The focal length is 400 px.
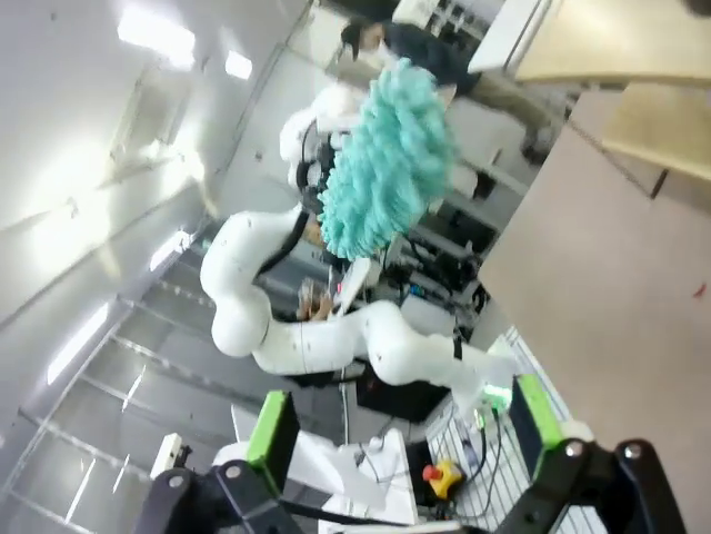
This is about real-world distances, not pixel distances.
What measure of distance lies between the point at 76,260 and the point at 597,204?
9.291 ft

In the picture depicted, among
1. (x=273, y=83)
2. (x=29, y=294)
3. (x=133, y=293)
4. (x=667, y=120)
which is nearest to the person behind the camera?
(x=667, y=120)

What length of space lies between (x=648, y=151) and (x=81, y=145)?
259.1cm

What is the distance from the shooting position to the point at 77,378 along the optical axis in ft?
7.838

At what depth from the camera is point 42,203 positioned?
178.7 centimetres

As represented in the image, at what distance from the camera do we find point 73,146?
1882 mm

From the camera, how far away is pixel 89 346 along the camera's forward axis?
2.638 metres

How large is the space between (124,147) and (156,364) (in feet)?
5.375

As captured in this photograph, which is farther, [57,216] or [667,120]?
[57,216]

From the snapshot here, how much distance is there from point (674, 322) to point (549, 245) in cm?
42.4

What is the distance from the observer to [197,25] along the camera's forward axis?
2542 millimetres

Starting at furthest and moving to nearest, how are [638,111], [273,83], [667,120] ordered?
[273,83] → [638,111] → [667,120]

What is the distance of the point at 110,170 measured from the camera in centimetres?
237.4

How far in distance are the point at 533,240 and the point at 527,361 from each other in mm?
313

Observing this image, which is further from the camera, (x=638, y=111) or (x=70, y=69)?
(x=70, y=69)

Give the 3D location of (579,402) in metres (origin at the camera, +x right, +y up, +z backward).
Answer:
(0.387, -0.206, -0.583)

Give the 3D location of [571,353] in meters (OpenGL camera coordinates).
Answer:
(0.406, -0.134, -0.654)

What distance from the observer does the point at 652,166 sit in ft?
1.901

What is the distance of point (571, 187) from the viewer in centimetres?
83.1

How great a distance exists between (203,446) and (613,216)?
2726 mm

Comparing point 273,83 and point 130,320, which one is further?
point 273,83

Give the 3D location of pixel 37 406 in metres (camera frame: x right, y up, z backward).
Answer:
(-2.049, -0.837, -2.007)

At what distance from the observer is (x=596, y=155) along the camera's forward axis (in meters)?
0.771
